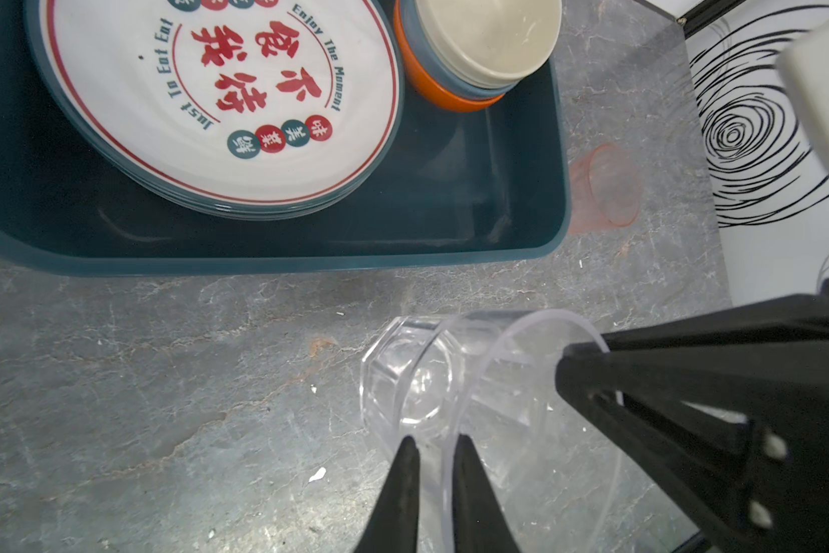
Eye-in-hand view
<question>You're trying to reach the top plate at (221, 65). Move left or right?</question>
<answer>left</answer>
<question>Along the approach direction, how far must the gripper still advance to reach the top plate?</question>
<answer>0.188 m</answer>
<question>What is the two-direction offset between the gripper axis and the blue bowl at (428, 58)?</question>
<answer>left: 0.003 m, up: 0.099 m</answer>
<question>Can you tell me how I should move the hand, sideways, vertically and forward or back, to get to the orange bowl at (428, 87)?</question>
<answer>left: 0.003 m, up: 0.081 m, forward: 0.230 m</answer>
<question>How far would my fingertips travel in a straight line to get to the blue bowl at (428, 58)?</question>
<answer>0.237 m</answer>
